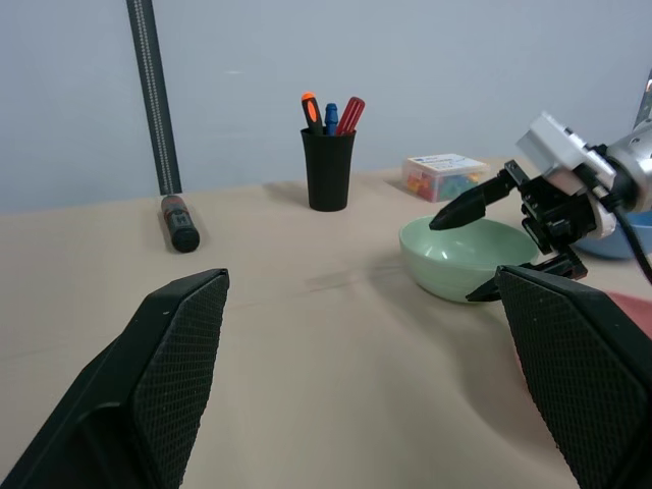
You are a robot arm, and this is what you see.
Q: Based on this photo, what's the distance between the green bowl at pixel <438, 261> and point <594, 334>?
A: about 292 mm
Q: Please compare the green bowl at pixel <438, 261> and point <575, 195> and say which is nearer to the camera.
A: point <575, 195>
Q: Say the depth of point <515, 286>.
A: about 95 mm
